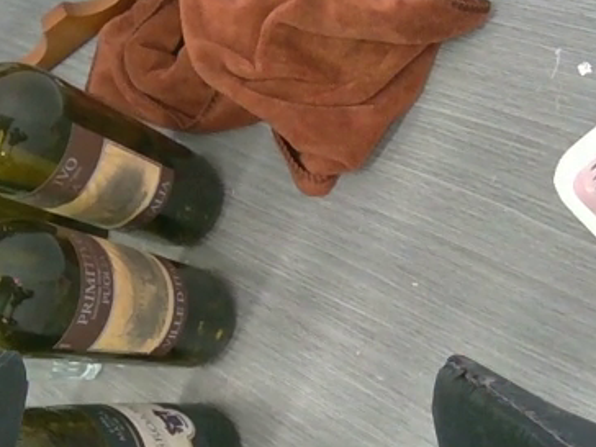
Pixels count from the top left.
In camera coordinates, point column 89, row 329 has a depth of 14.4 inches.
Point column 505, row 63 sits 18.4 inches from the camera.
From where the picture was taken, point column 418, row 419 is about 17.3 inches away.
